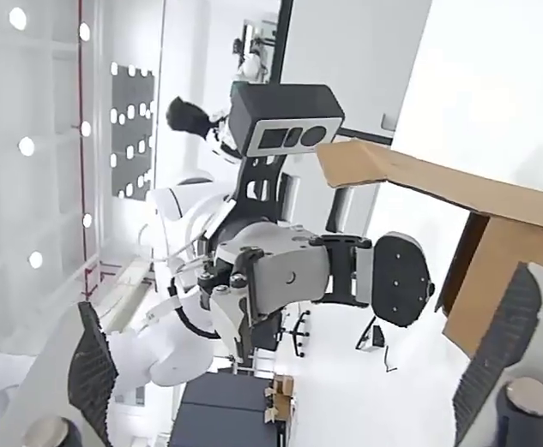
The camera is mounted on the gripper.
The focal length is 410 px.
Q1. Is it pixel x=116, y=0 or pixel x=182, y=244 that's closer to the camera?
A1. Pixel x=182, y=244.

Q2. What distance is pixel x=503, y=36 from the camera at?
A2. Approx. 0.389 m.

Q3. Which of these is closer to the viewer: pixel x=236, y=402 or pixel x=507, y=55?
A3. Pixel x=507, y=55.

